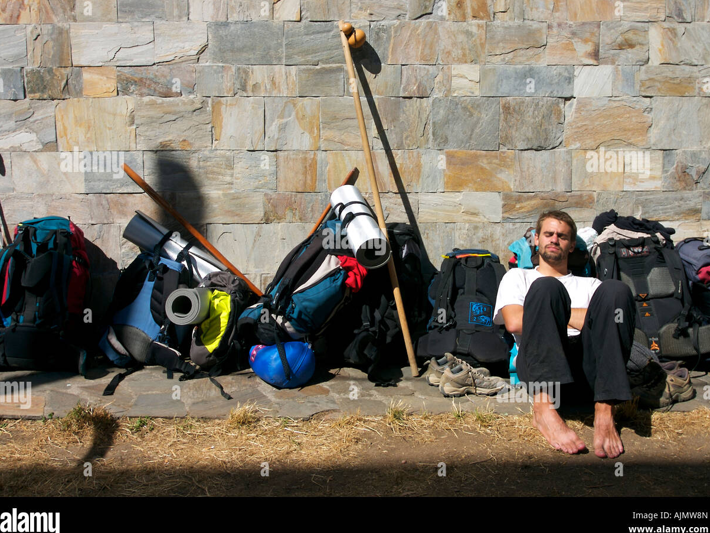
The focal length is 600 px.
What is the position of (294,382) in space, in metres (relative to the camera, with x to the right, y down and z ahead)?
(-0.39, 0.74, 3.82)

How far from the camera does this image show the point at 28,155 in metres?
4.74

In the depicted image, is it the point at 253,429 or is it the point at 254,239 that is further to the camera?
the point at 254,239

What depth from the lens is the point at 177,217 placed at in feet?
15.2

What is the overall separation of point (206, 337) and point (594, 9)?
152 inches

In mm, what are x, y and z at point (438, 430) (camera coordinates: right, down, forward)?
(455, 890, 3242)

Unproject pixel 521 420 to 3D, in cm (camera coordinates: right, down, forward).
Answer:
(92, 85, 329)

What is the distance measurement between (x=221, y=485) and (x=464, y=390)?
64.5 inches

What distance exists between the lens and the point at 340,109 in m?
4.70

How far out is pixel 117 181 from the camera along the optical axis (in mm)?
4760

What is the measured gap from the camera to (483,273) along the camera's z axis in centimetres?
433

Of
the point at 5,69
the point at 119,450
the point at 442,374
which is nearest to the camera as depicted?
the point at 119,450

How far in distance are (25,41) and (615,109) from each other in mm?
4673

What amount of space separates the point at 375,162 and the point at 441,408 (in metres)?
2.10

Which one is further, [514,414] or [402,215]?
[402,215]

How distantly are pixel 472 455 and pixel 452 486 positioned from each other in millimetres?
312

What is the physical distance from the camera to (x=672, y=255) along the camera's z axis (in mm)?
4113

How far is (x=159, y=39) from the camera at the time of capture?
464cm

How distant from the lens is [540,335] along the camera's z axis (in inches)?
116

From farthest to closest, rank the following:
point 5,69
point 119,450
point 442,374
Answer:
1. point 5,69
2. point 442,374
3. point 119,450

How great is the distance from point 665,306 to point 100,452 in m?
3.57

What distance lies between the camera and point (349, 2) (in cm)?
463
